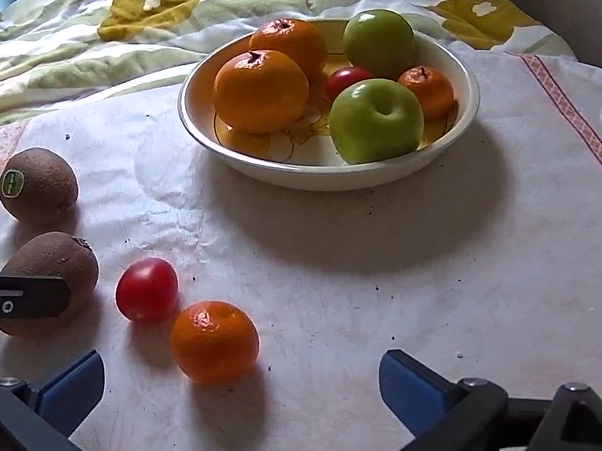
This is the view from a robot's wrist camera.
In reality, the small glossy red tomato at pixel column 149, row 285 is 3.0 centimeters wide.
